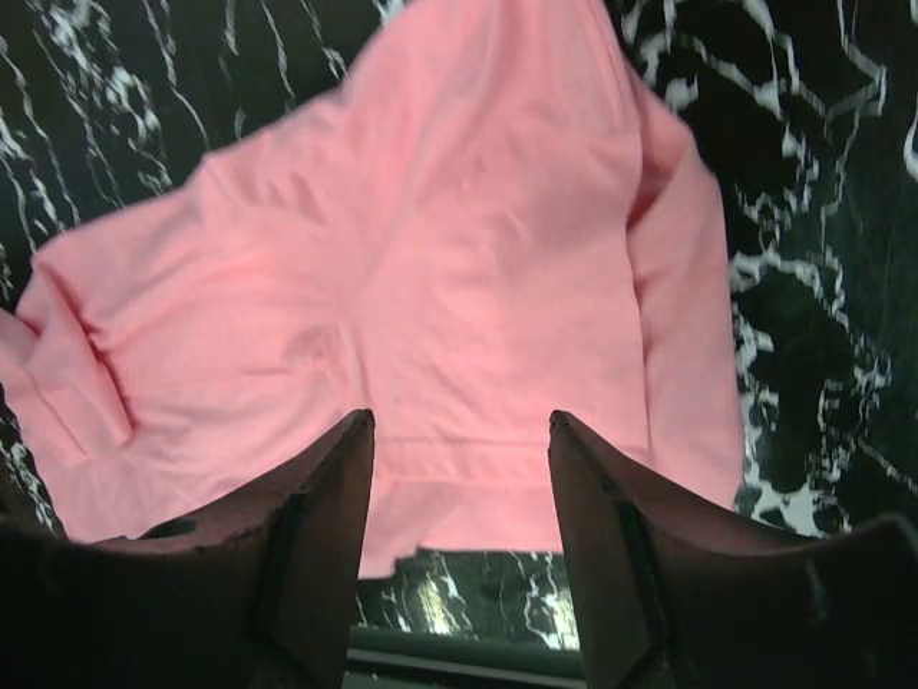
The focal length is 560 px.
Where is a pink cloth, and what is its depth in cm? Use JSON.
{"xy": [469, 244], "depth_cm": 27.7}
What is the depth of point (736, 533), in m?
0.07
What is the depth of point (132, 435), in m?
0.42
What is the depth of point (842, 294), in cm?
22.6
